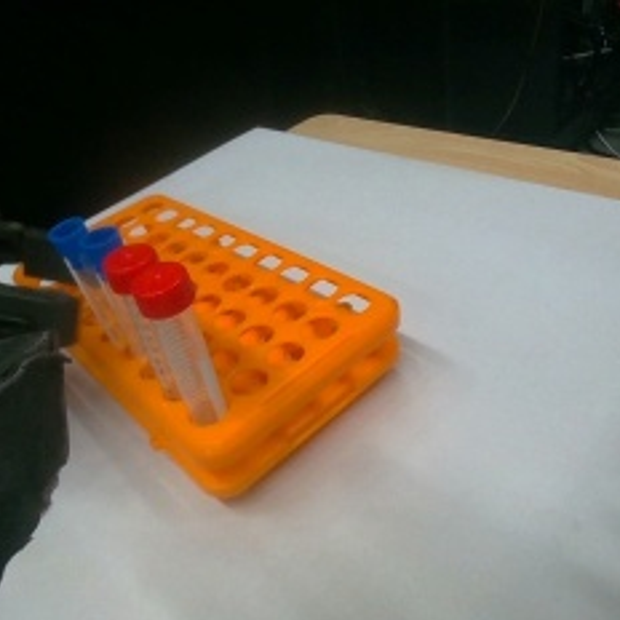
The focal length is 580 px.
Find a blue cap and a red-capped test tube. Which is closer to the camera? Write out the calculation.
Blue cap: at (102, 241), depth ~ 22.9 cm
Red-capped test tube: at (164, 287), depth ~ 19.6 cm
Depths: 19.6 < 22.9
Closer to the camera: red-capped test tube
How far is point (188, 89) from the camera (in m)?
1.28
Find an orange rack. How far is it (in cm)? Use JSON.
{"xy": [297, 324], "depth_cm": 28.3}
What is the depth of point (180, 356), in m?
0.22
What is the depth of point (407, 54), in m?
1.48
